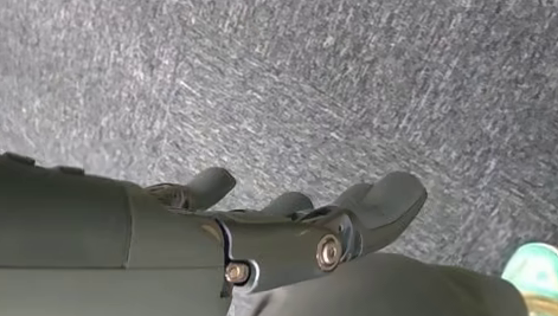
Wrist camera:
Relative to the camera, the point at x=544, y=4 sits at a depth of 21 inches.
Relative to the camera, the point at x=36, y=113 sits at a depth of 43 inches.
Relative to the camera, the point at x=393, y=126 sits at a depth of 27 inches.
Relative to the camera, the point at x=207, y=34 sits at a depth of 31 inches.
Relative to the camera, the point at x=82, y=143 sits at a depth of 41 inches.
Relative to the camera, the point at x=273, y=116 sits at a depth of 31 inches.
